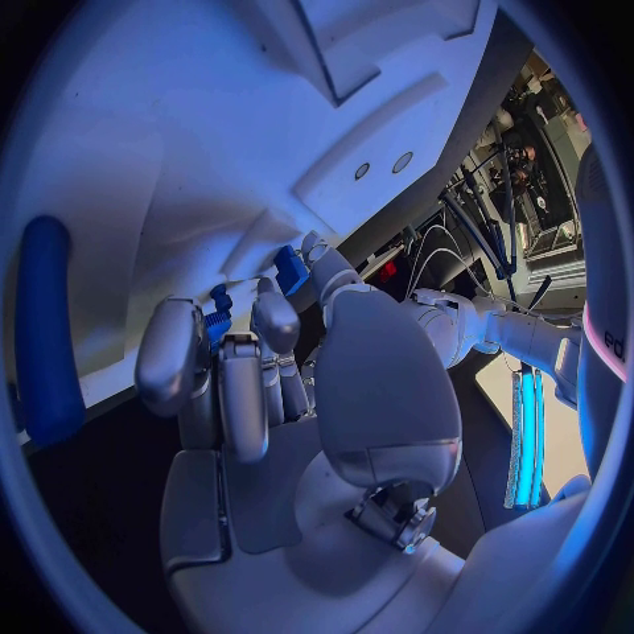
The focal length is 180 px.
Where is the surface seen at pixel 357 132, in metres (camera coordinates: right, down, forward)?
(0.025, -0.081, 0.076)

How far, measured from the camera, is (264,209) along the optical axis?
96 mm

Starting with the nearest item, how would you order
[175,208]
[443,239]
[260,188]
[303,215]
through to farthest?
[175,208] < [260,188] < [303,215] < [443,239]

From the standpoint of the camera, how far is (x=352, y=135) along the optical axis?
7.7 cm

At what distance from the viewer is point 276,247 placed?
12.7 cm

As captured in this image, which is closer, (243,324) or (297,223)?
(297,223)

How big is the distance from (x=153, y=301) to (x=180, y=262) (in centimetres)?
3.3

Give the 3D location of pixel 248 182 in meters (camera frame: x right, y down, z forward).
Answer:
(-0.030, -0.051, 0.073)

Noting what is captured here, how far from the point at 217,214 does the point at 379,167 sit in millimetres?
114

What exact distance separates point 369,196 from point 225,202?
0.425 feet

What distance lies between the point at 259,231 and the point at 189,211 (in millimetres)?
45

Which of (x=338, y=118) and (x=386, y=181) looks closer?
(x=338, y=118)

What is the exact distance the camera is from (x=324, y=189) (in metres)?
0.099

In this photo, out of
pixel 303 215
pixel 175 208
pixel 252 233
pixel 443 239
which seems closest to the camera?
pixel 175 208

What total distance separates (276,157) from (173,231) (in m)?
0.055

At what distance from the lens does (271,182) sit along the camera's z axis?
0.082m

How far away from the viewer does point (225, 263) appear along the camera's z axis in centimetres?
11.2

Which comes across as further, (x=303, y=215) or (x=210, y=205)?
(x=303, y=215)

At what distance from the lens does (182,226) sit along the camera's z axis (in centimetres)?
6.5

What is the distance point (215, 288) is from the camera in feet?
0.422

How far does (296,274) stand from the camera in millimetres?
126

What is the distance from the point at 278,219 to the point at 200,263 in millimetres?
53

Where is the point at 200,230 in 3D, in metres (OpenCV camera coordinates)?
(-0.056, -0.035, 0.075)
